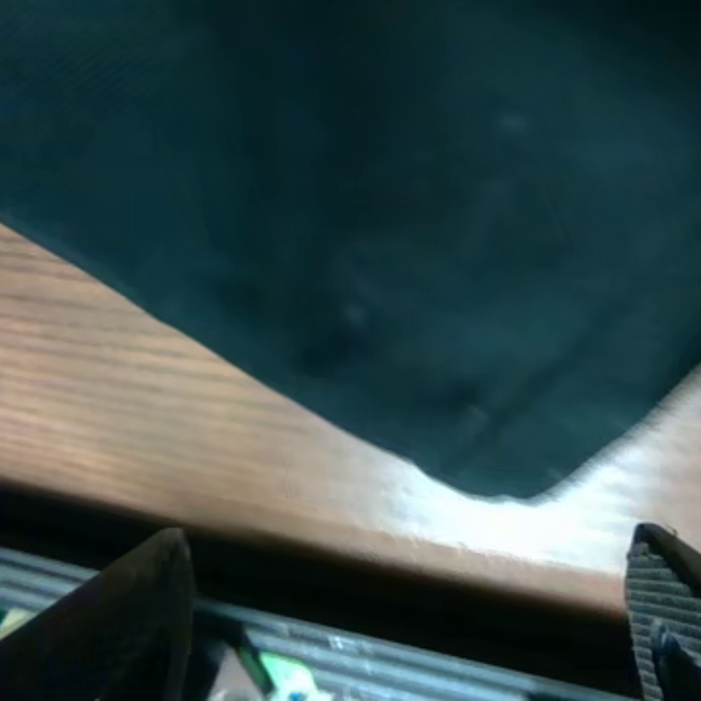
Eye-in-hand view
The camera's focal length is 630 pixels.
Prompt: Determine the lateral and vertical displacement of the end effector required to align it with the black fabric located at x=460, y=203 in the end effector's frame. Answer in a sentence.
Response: The sideways and vertical offset from the gripper's axis to the black fabric located at x=460, y=203 is 0.8 cm right and 5.2 cm up.

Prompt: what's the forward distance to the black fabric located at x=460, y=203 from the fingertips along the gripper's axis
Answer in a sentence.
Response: The axial distance from the jaws to the black fabric located at x=460, y=203 is 2.2 cm.

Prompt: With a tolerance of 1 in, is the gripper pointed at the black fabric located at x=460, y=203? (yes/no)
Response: no

